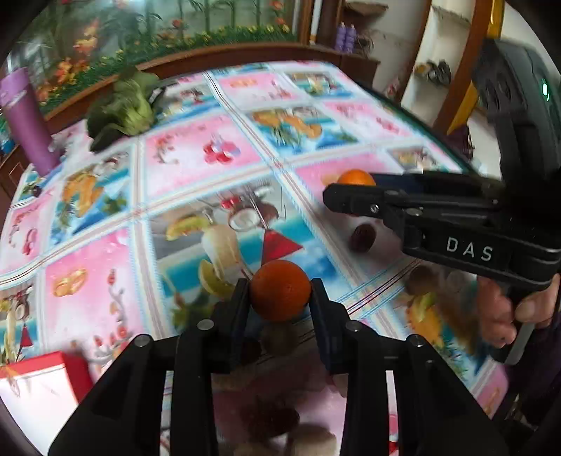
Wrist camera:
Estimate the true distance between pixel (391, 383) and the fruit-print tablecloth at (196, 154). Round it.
27 centimetres
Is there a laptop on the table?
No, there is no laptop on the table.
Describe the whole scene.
A table covered with a colorful patterned cloth has several small round items and a leafy green item on it. Black gripper jaws are in the foreground, and a hand on the right holds another black gripper tool. Plants and shelves are blurred in the background.
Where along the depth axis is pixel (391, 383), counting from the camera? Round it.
10 centimetres
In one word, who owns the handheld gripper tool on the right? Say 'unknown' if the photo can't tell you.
Unknown
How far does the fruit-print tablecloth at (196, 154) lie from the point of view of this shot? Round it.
22 centimetres
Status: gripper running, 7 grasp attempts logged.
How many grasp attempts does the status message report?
The status message reports 7 grasp attempts.
